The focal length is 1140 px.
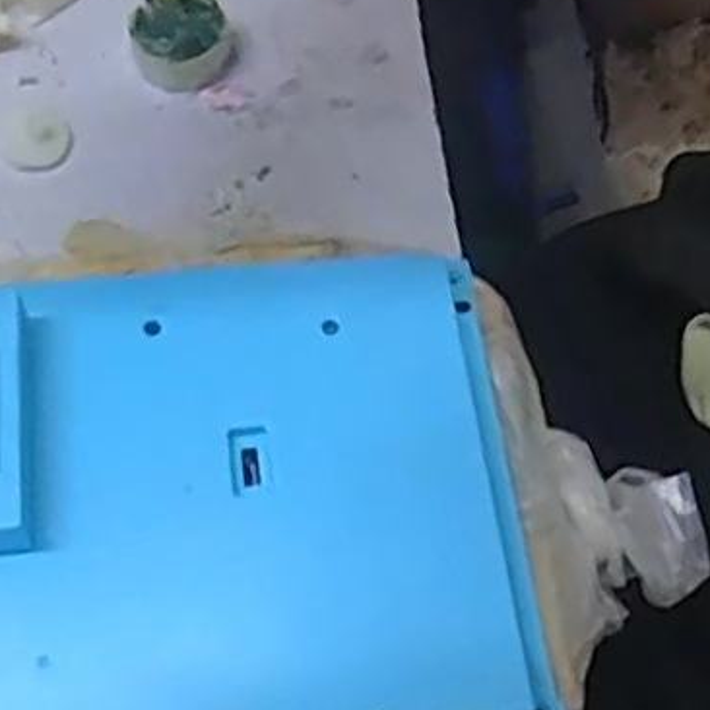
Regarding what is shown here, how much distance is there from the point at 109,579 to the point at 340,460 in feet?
0.201

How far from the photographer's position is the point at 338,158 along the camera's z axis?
0.386 m

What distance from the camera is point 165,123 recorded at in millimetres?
385

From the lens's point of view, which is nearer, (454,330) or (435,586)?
(435,586)

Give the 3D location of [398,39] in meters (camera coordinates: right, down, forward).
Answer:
(0.015, -0.111, 0.413)

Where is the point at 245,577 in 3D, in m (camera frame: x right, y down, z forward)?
(-0.025, 0.051, 0.257)

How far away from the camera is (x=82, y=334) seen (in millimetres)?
280

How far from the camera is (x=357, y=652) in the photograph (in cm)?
25.2

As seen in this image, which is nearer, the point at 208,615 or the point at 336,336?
the point at 208,615

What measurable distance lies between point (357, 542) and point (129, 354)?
7.3cm

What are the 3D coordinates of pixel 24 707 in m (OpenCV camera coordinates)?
(-0.071, 0.076, 0.238)

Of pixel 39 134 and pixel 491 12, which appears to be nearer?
pixel 39 134

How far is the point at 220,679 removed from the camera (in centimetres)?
24.6

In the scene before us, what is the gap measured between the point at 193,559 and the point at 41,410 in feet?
0.171

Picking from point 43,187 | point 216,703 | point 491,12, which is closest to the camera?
point 216,703

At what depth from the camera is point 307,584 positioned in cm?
25.8

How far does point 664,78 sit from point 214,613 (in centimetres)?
91.5

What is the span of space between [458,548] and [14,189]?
196mm

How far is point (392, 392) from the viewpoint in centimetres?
28.5

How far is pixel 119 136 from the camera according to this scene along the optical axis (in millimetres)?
379

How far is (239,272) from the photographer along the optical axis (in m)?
0.299

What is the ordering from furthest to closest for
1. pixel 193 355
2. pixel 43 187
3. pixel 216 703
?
pixel 43 187
pixel 193 355
pixel 216 703

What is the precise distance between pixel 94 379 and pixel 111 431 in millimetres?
14
